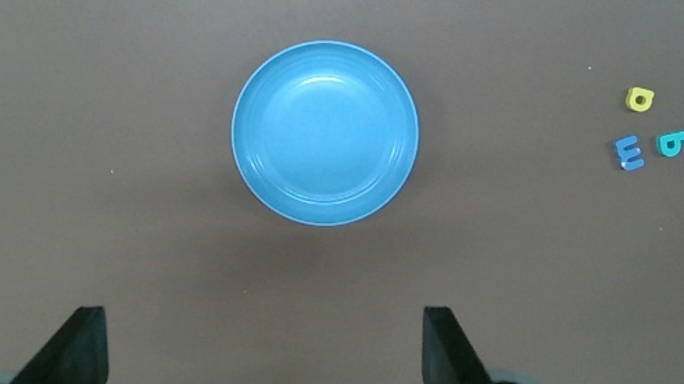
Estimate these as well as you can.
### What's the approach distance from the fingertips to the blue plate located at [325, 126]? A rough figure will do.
17 inches

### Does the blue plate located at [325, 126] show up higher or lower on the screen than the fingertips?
higher

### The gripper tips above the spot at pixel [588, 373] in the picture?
yes

